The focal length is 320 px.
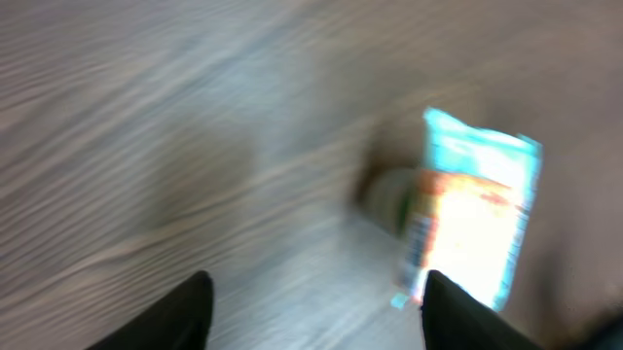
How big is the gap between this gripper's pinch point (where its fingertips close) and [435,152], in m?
0.14

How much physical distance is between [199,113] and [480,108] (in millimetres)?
275

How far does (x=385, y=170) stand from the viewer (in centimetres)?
30.5

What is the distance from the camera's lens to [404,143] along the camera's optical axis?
307mm

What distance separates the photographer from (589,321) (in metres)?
0.40

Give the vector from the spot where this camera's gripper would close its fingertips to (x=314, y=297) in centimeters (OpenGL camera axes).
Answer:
(0.3, -8.3, -20.6)

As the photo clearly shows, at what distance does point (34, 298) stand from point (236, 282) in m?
0.15

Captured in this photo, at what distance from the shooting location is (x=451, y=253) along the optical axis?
0.18 m

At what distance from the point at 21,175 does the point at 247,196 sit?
0.17 meters

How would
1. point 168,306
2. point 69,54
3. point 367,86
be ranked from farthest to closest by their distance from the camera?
point 367,86
point 69,54
point 168,306

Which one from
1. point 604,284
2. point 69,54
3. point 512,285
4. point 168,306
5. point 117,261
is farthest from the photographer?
point 604,284

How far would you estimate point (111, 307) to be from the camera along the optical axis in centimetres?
25.6

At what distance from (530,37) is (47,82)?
0.44 meters

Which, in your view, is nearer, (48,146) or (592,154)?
(48,146)

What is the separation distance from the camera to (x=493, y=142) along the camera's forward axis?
20.3cm

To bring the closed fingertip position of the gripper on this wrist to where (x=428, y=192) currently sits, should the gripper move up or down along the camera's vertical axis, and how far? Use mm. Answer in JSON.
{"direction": "up", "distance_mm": 24}

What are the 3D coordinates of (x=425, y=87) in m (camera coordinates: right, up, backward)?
(0.110, 0.086, -0.306)

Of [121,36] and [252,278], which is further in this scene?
[252,278]

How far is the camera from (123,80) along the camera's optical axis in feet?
0.79

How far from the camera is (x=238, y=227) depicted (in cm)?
27.5

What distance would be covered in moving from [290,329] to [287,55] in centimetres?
24.9

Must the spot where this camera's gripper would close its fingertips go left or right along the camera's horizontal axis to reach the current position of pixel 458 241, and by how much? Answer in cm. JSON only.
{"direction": "right", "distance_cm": 8.6}

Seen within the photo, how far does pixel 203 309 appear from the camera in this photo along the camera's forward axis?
0.09 m

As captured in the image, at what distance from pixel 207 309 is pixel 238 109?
7.86 inches

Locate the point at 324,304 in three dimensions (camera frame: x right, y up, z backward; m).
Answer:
(0.012, -0.125, -0.305)

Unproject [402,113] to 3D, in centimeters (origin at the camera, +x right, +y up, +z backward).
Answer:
(8.6, 6.0, -30.2)

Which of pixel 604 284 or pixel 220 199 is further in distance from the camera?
pixel 604 284
